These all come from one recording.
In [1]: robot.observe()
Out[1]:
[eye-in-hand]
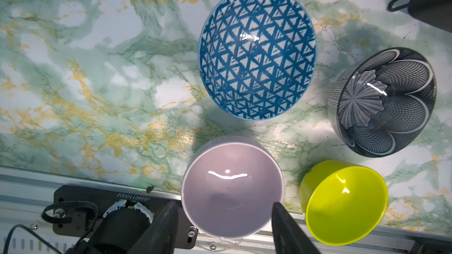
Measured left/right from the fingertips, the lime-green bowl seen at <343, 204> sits 19.2cm right.
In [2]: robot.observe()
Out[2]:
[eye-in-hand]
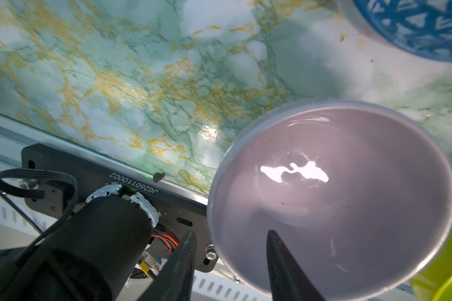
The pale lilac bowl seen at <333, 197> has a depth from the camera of 13.3cm.
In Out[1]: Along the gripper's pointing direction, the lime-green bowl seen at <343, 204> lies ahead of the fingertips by 11.3cm.
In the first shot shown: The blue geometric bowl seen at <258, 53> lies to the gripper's right.
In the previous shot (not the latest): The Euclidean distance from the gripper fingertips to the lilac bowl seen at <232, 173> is 15.8cm.
